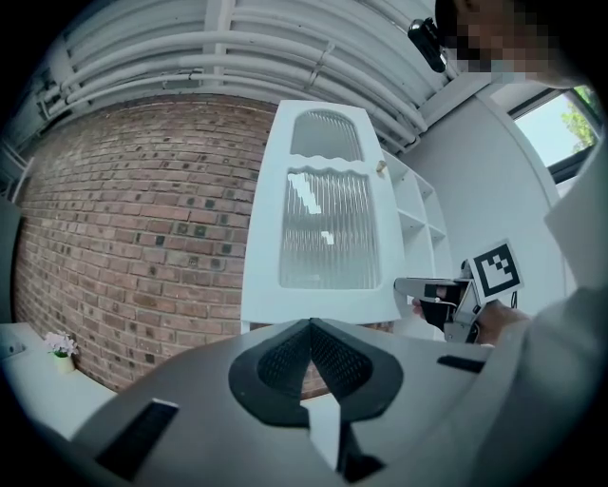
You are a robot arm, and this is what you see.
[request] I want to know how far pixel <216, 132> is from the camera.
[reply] 57.8 centimeters from the camera.
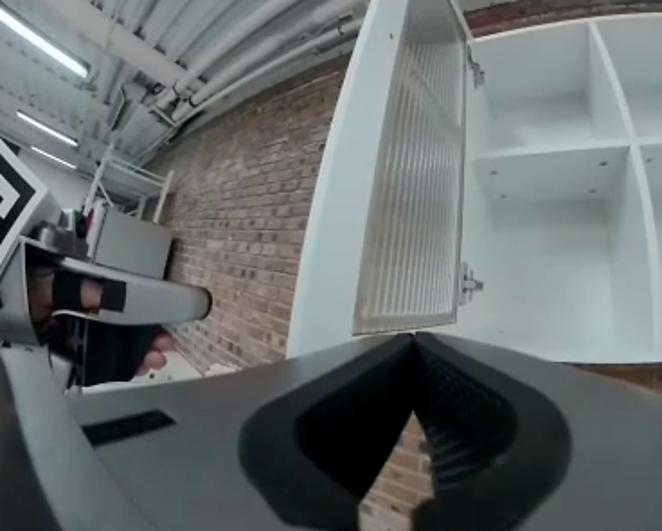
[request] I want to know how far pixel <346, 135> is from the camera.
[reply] 17.8 centimeters from the camera.
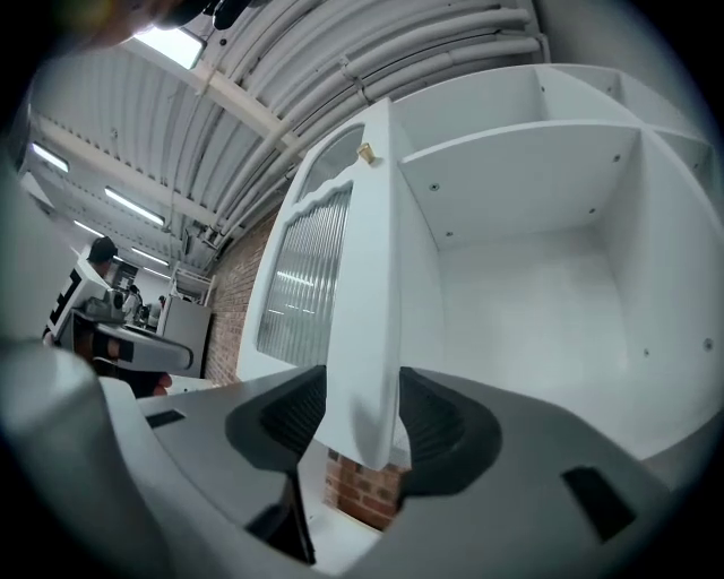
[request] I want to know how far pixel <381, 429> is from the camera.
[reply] 9.7 centimeters from the camera.
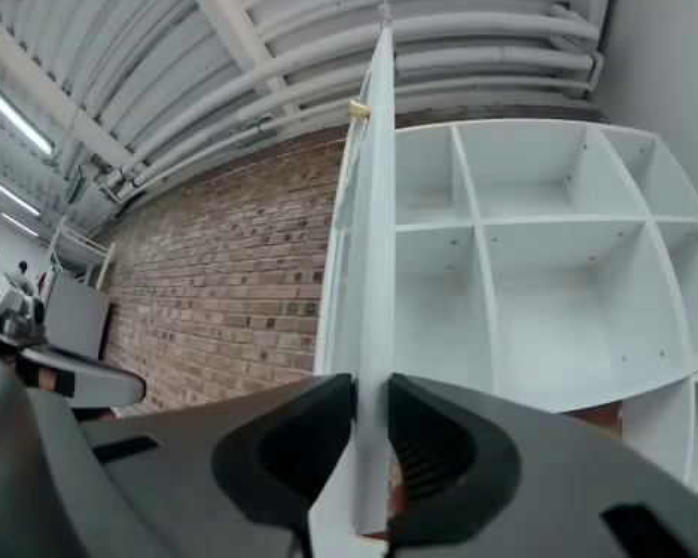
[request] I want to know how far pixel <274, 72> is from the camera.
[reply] 81.9 centimeters from the camera.
